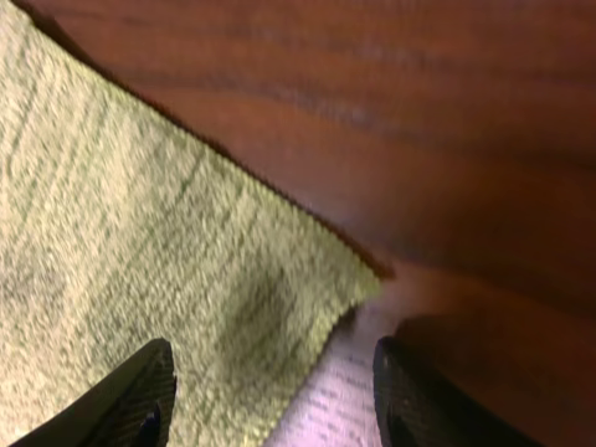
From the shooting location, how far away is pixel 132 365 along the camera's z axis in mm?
76

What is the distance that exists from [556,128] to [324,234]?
0.054 m

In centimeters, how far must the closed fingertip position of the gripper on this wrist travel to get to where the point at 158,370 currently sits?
2.6

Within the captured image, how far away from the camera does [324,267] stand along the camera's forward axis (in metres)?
0.103

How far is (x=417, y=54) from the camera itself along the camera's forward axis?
0.091m

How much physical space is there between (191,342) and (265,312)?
2.3 cm

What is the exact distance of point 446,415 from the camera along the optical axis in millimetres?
62

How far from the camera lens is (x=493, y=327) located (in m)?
0.091

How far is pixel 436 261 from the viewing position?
0.094 metres

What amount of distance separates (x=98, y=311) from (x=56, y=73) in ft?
0.281

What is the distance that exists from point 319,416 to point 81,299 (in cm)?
8.1

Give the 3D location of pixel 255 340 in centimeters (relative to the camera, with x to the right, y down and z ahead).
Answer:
(-1.1, 3.1, 10.6)

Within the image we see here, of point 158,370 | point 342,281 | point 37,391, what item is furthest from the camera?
point 37,391

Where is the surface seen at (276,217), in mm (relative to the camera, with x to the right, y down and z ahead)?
(-6, -1, 108)

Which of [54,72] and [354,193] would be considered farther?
[54,72]

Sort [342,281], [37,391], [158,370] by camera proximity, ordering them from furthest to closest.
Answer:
[37,391], [342,281], [158,370]

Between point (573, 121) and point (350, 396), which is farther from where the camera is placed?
point (350, 396)

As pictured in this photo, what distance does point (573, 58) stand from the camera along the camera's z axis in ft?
0.264

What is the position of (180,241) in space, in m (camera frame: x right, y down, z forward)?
(-0.034, 0.005, 0.115)

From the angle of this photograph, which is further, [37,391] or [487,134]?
[37,391]

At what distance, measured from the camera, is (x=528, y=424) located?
0.295ft

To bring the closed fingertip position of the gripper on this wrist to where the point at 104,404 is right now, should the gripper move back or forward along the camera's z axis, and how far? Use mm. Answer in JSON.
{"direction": "back", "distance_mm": 33}

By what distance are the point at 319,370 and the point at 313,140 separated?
61 mm

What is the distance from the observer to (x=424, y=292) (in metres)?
0.096

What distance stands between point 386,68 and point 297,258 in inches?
1.99

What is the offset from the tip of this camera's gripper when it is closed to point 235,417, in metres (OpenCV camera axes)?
(-0.010, 0.017, 0.011)

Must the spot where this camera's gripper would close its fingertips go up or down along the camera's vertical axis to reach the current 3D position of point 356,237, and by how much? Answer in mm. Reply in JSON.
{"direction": "up", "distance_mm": 31}
